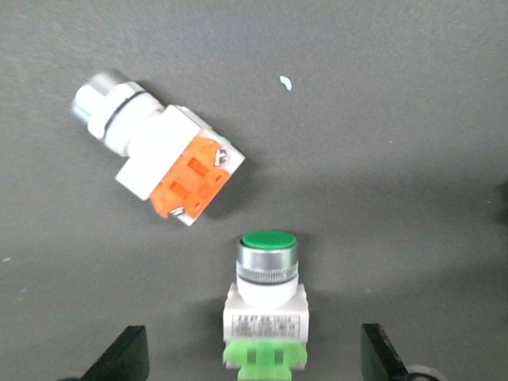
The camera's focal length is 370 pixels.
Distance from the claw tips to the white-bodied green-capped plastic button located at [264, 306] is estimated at 2.2 cm.
